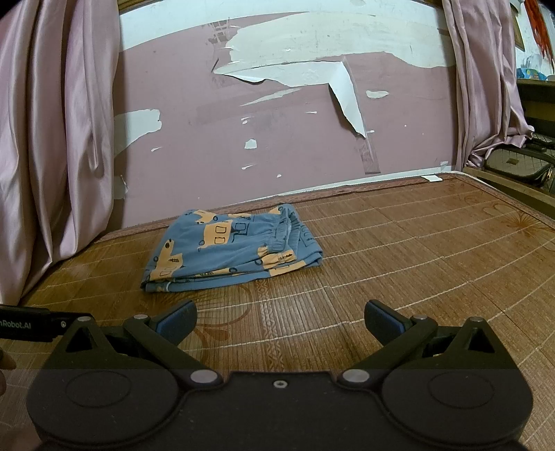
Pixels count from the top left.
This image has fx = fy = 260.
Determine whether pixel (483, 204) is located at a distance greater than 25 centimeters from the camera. Yep
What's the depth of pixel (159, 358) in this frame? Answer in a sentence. It's roughly 6.1 centimeters from the lens.
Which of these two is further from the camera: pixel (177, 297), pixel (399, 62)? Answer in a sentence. The more distant is pixel (399, 62).
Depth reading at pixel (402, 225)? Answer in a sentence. It's about 38.7 centimeters away.
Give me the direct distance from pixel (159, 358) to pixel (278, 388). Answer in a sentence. The distance is about 3.4 centimeters.
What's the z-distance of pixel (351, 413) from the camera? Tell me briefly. Looks like 4.2 centimeters.
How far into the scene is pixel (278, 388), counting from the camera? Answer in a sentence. The depth is 5.2 centimeters.
